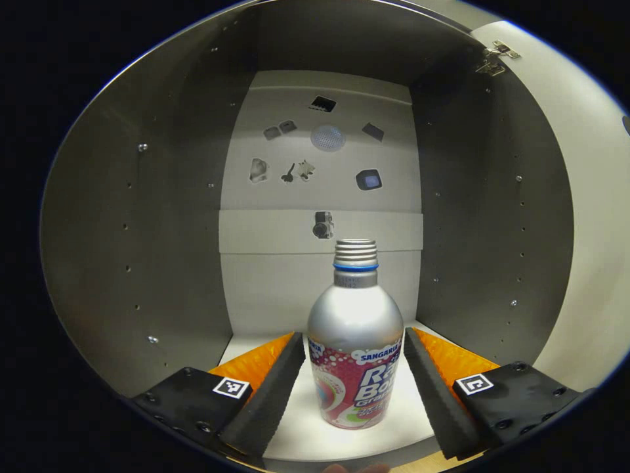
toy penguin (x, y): no toy penguin in this image
